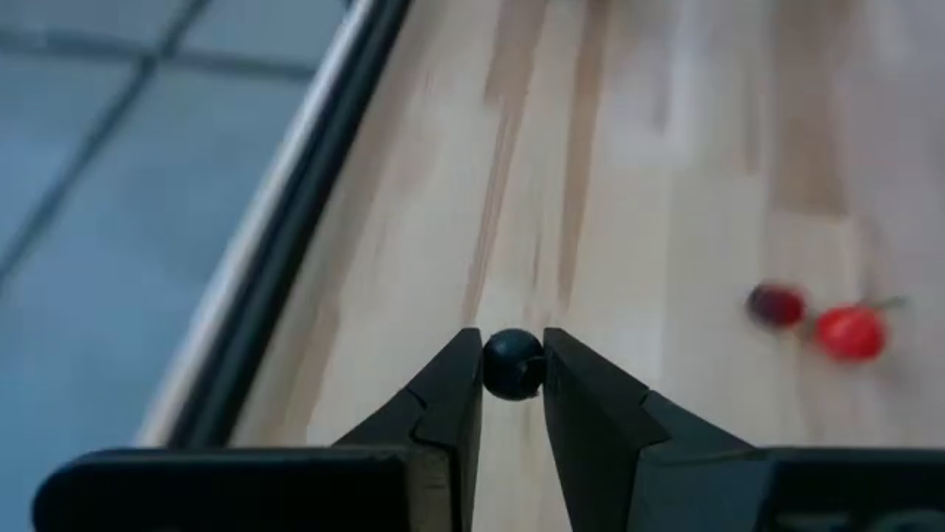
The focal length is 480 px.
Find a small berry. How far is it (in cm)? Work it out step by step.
Location: (513, 364)
Endpoints: (514, 328), (514, 401)
Apparent size = 401 - 328 = 73 px
Actual size ≈ 1.5 cm
Distance from the camera = focal length × actual size / apparent size = 480 × 1.5 / 73 = 9.9 cm
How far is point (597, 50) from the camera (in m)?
0.302
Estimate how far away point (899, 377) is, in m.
0.209
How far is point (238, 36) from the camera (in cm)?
144.0
